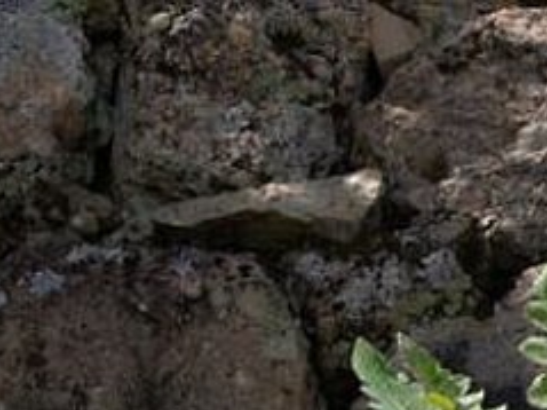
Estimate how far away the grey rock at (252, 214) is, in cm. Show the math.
Opposite edges: (150, 226), (385, 192)
Physical size ≈ 35.9 cm
Apparent size = √((385 - 150)² + (226 - 192)²) = 237 px
Focal length ≈ 2650 px
Distance = focal length × physical size / apparent size = 2650 × 35.9 / 237 = 401.4 cm
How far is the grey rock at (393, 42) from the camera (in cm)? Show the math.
Opposite edges: (384, 6), (384, 73)
Physical size ≈ 10.7 cm
Apparent size = 73 - 6 = 67 px
Distance = focal length × physical size / apparent size = 2650 × 10.7 / 67 = 423.2 cm
